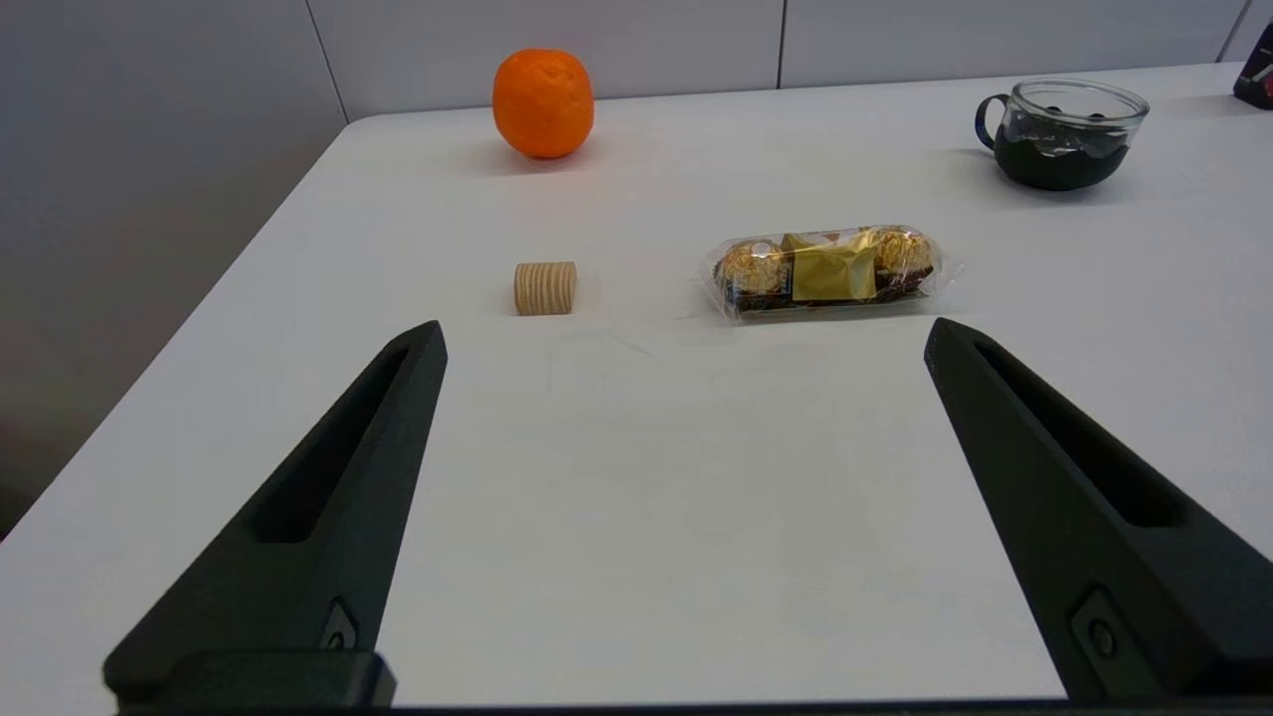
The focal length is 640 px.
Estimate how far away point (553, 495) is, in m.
0.254
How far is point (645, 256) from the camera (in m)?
0.383
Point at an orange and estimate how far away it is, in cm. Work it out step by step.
Location: (541, 95)
Edge pixels: (543, 49), (543, 157)
Size in the image = 157 - 49 = 108 px
Real size: about 7.3 cm
Distance = focal length * real size / size in the image = 640 * 7.3 / 108 = 43.3 cm
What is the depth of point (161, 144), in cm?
59.7
